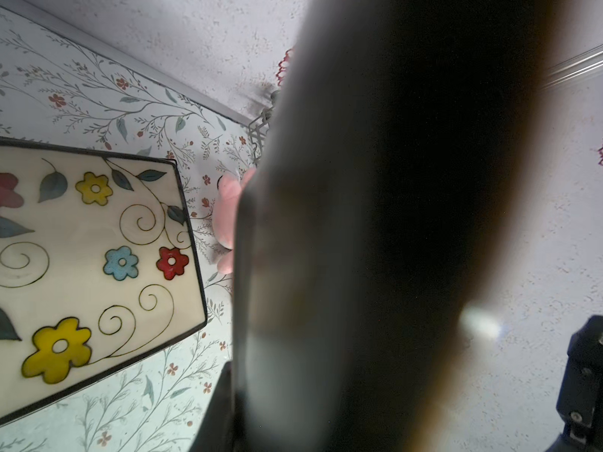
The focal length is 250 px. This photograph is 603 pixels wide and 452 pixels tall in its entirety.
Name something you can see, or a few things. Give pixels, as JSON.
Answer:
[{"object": "pink plush toy", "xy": [229, 203]}, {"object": "dark plate", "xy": [389, 234]}]

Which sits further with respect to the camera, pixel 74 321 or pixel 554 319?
pixel 554 319

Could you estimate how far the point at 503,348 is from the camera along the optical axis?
0.758 metres

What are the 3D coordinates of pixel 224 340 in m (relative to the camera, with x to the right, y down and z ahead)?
(-0.122, 0.166, 0.379)

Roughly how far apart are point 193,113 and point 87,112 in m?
0.174

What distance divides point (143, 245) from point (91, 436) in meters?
0.186

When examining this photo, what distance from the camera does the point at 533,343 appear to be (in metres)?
0.728

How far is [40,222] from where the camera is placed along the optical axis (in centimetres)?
18.6

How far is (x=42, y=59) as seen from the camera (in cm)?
24.7

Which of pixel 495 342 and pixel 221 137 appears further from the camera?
pixel 495 342

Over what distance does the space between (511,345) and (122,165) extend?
0.946 metres

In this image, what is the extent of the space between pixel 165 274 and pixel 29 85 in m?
0.248

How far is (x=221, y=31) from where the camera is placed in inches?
14.97

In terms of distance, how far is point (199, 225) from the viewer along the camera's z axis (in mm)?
382

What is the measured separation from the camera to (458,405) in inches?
31.73

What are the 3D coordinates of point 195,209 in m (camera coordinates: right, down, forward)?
(-0.171, -0.025, 0.382)

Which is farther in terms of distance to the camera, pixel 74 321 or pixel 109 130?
pixel 109 130

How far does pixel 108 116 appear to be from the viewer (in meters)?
0.297
